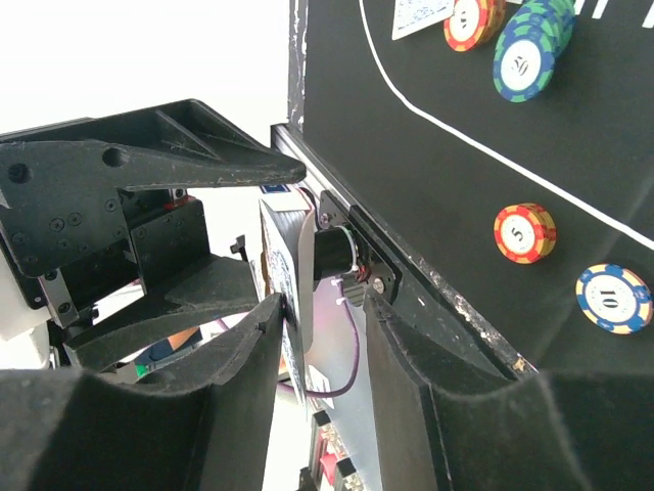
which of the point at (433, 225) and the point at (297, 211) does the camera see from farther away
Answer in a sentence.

That's the point at (433, 225).

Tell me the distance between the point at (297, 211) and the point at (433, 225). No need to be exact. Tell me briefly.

Best guess: 247 mm.

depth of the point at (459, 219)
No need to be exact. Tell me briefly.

Looks like 343 mm.

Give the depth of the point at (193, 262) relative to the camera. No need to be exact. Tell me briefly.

About 241 mm.

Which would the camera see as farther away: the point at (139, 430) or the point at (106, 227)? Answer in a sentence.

That would be the point at (106, 227).

